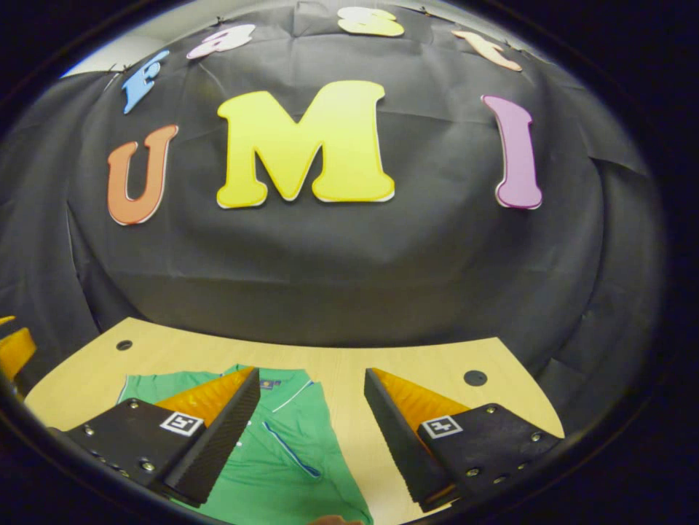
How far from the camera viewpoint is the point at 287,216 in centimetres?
42.6

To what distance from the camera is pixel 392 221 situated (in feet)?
1.395

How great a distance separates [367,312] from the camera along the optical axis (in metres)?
0.483

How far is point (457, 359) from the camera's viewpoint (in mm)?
445

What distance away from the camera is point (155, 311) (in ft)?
1.587

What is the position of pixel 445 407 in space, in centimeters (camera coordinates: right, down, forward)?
(5.1, 7.8, 8.6)

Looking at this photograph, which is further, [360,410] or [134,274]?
[134,274]

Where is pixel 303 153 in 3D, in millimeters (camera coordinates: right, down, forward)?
(-80, -238, 396)

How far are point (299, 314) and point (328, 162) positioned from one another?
357 mm

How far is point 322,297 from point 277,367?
0.633 feet

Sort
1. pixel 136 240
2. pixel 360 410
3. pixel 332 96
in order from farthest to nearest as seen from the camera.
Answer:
1. pixel 136 240
2. pixel 332 96
3. pixel 360 410

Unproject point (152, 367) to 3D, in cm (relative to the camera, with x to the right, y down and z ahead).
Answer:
(-42.8, 27.0, 32.5)

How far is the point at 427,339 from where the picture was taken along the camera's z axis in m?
0.517

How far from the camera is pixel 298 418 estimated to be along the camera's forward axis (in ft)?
0.948

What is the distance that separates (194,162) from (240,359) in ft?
1.686

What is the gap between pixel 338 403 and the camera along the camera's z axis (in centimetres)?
33.8

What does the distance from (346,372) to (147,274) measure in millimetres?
573

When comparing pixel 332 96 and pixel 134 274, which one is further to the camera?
pixel 134 274

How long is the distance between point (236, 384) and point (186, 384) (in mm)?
376

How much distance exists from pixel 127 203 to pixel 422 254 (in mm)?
758

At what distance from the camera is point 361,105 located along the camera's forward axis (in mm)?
371

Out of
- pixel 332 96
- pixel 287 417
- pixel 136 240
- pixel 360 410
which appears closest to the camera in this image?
pixel 287 417

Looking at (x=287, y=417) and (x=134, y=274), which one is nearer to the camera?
(x=287, y=417)
